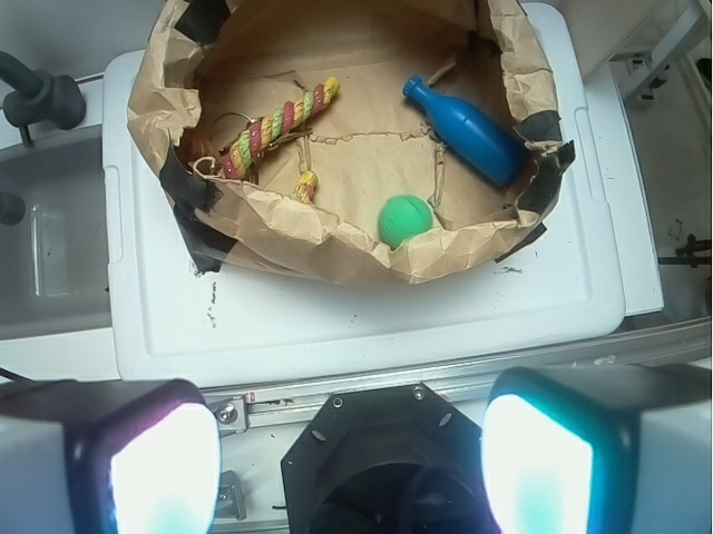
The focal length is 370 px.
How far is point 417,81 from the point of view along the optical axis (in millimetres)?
296

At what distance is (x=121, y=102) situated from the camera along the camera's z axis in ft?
1.123

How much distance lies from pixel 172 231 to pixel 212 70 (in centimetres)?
14.8

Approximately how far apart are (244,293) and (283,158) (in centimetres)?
12.1

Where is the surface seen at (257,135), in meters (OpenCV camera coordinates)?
(-0.066, -0.112, 0.296)

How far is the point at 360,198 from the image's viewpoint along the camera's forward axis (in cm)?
30.6

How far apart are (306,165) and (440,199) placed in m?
0.116

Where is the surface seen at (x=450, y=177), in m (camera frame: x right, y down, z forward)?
(0.094, -0.080, 0.307)

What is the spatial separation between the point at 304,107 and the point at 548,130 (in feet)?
0.622

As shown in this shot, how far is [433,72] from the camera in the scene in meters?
0.309

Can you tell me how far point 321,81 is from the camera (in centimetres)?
31.4

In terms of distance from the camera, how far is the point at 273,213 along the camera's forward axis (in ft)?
0.669

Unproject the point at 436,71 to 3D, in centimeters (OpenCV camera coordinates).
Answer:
(8.4, -17.3, 30.9)

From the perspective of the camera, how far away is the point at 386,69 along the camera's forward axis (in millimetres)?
312

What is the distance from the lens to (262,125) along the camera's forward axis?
0.979ft

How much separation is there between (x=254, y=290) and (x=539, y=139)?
24.2cm

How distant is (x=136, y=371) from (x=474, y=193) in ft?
1.096

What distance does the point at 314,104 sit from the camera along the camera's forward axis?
308mm
